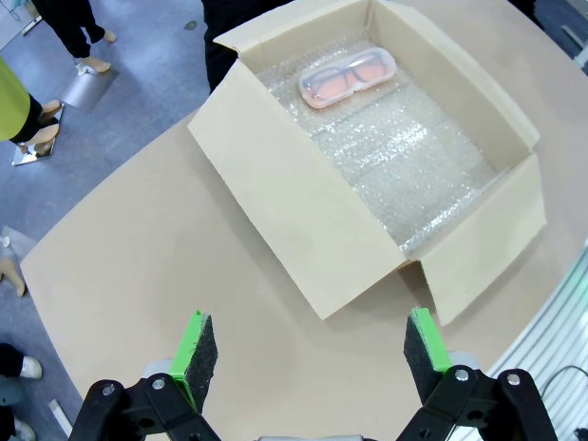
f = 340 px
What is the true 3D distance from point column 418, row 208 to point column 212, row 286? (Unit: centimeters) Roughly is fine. ~31 cm.
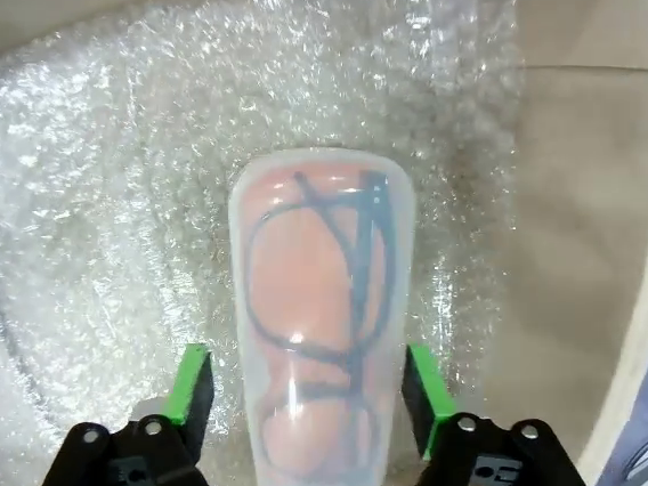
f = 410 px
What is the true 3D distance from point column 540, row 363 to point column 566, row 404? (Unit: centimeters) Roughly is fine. ~2 cm.
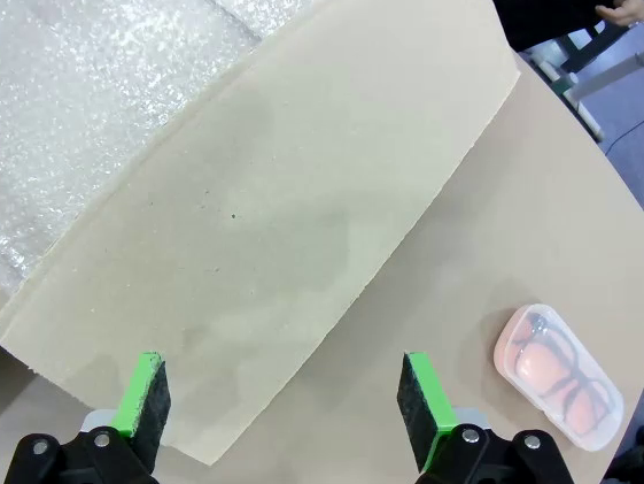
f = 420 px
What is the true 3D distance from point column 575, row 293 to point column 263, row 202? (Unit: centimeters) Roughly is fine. ~29 cm.
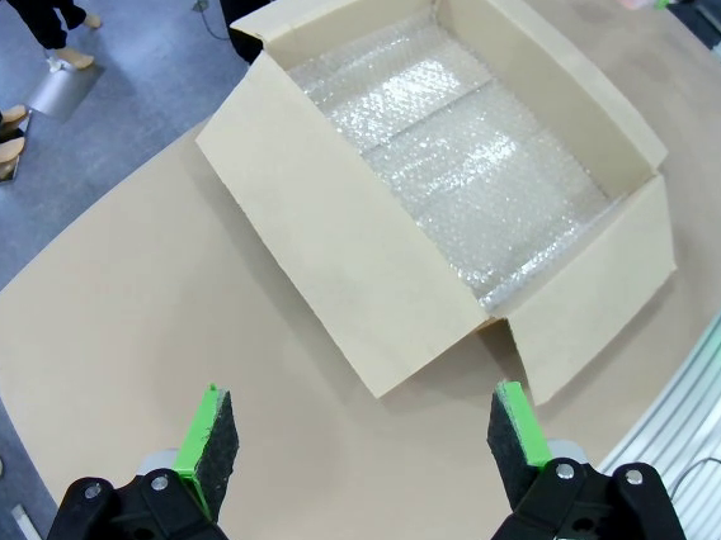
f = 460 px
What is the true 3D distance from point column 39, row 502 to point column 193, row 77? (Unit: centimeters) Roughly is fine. ~164 cm.
